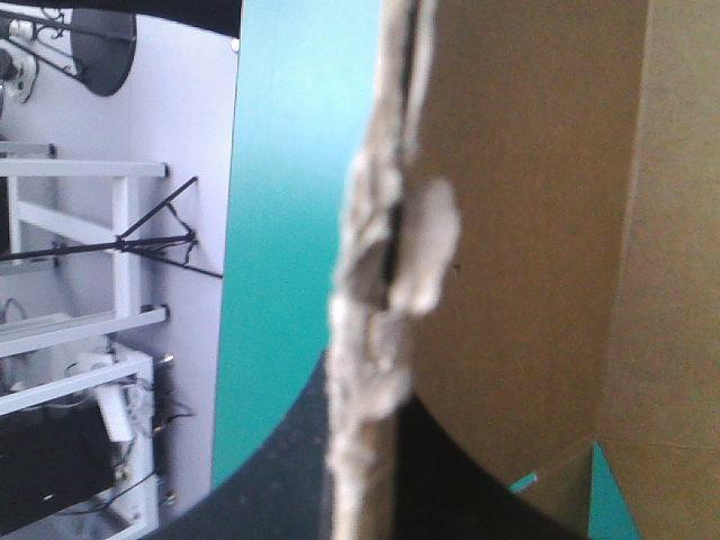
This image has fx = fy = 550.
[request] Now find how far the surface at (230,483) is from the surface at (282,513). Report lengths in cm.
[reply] 1.0 cm
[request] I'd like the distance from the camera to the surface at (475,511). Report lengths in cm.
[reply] 6.3 cm
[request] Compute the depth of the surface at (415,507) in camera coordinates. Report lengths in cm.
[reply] 6.4 cm
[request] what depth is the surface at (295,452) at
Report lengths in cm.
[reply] 7.7 cm
